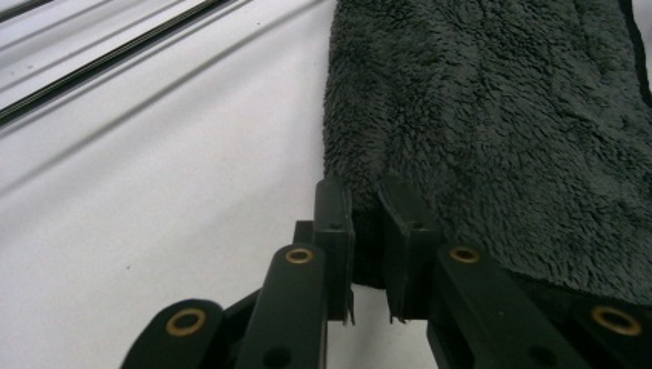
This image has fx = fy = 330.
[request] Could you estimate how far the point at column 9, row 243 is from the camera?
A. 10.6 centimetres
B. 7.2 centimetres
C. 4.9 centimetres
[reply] A
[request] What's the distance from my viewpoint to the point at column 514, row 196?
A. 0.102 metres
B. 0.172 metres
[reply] A
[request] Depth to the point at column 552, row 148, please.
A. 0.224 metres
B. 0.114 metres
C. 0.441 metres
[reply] B
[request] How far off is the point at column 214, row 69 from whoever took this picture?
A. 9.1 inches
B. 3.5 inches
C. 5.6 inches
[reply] C
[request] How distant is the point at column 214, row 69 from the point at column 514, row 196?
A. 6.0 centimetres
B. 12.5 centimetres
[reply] B
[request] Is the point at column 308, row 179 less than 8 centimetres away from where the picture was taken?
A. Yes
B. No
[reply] B
